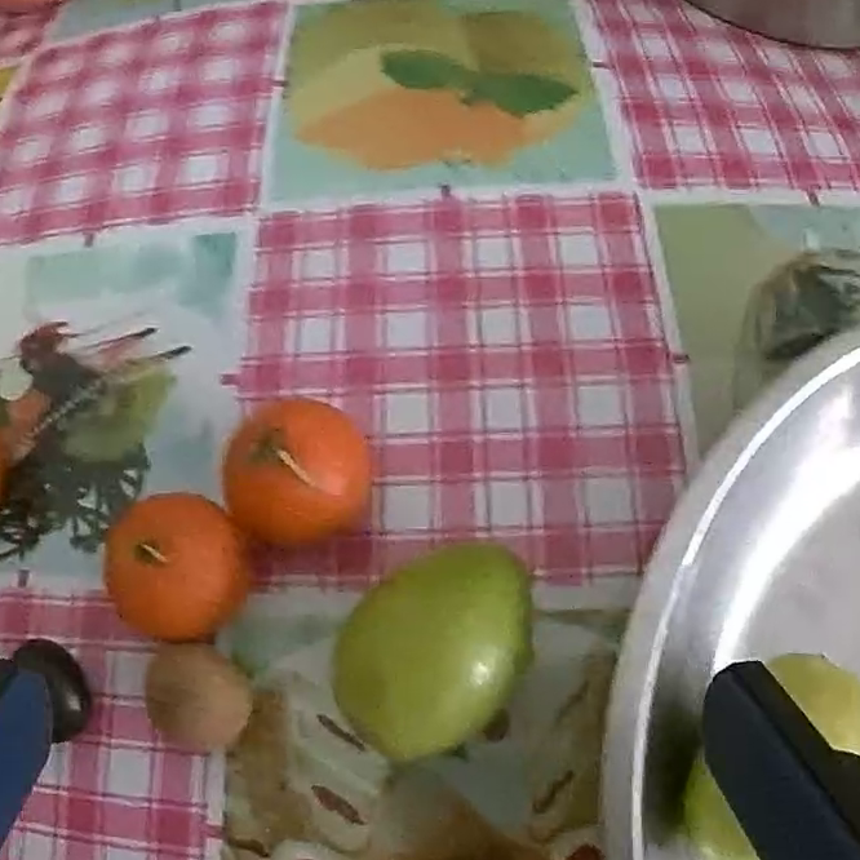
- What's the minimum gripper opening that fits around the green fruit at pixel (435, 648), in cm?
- Approximately 4.9 centimetres.
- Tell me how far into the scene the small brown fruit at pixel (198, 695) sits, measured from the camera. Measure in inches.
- Approximately 6.8 inches.
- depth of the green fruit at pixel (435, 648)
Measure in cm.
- Approximately 15.7 centimetres.
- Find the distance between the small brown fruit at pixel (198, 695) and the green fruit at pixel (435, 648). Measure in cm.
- Approximately 5.7 centimetres.
